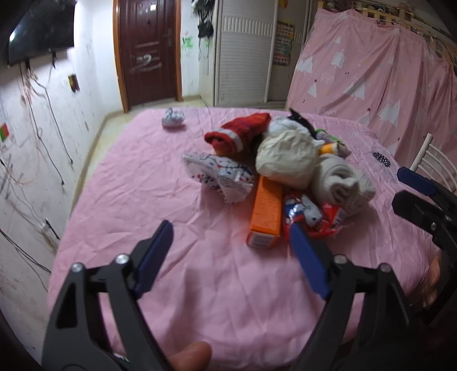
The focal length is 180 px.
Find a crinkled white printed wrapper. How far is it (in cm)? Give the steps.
Position in the image: (222, 174)
Opposite edges: (191, 153), (249, 193)
Apparent size = sqrt((249 - 191)**2 + (193 - 153)**2) = 70 px
Physical size ~ 6.4 cm
Distance = focal length * physical size / apparent size = 180 * 6.4 / 70 = 16.5 cm
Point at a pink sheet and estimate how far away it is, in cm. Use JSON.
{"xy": [222, 292], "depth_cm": 11.0}
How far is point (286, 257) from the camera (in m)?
0.133
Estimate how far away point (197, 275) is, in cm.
11.9
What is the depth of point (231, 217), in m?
0.162
